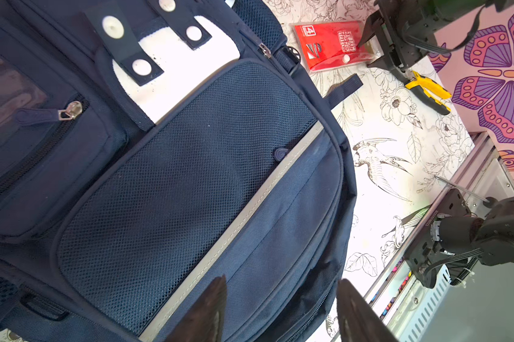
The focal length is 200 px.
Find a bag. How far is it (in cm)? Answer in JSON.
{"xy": [179, 174], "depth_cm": 17.2}
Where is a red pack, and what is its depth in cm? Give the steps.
Pixel: (329, 40)
Endpoints: (331, 22), (339, 67)
Size in pixels = sqrt((339 - 331)**2 + (67 - 22)**2) = 46 px
Actual size ~ 8.2 cm
Distance from the camera = focal length * actual size / size in pixels = 200 * 8.2 / 46 = 35.7 cm
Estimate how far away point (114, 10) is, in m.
0.168
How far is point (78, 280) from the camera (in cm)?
14.6
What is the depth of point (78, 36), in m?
0.168
